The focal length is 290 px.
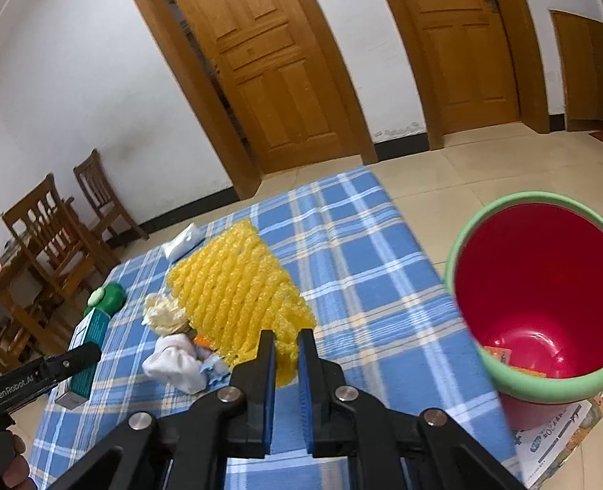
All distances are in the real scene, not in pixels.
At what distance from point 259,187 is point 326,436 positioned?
2130 mm

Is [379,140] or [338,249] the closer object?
[338,249]

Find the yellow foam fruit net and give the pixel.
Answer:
[235, 294]

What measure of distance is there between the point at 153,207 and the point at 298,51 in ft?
5.36

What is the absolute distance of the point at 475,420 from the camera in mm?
130

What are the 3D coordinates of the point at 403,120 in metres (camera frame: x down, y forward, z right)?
(-0.758, 1.572, 0.621)

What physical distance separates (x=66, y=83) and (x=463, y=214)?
2.79m

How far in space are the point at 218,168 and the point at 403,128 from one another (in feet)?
4.10

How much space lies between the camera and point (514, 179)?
1148 mm

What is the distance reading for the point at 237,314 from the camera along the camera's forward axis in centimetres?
12.9

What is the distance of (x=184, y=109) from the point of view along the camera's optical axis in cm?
165.6

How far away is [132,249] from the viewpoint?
225.0 centimetres

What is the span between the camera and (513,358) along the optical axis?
13.86 inches

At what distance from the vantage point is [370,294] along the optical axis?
24.9 centimetres

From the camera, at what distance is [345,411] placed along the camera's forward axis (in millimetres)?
70

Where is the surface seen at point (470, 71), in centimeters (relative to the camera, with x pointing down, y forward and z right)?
(-118.7, 146.8, 115.4)

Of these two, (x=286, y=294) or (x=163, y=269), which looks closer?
(x=286, y=294)

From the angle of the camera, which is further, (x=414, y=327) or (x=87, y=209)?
(x=87, y=209)
